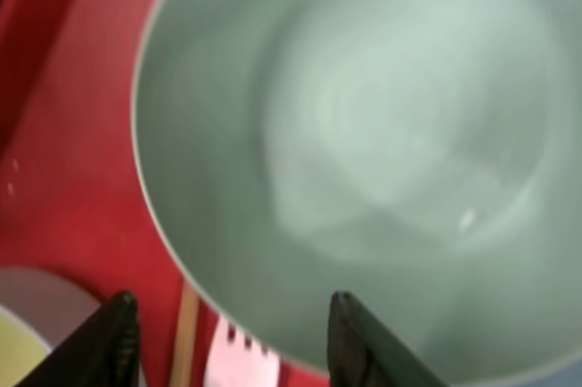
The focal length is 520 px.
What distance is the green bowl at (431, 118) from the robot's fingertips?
The fingertips are 9 centimetres from the green bowl.
